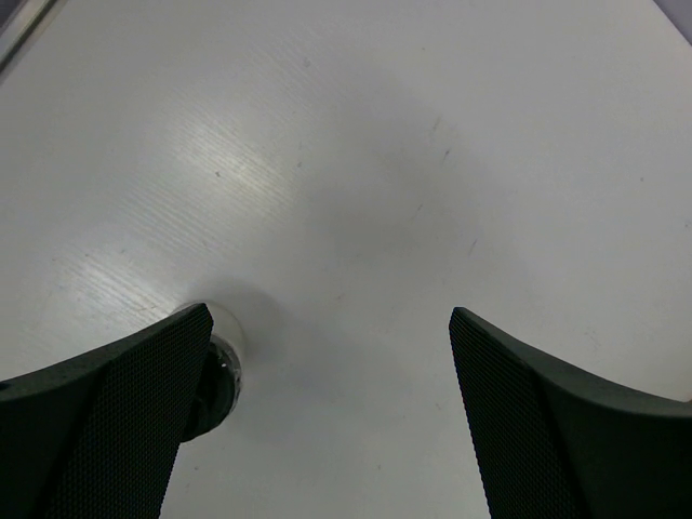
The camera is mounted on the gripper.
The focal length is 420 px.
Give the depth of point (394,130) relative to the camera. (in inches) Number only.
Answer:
14.0
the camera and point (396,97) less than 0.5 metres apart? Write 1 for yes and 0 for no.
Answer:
1
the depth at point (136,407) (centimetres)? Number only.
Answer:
9.8
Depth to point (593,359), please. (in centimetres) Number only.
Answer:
43.0
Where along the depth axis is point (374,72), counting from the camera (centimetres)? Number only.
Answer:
34.8
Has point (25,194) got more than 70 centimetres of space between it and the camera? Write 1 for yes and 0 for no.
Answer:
0
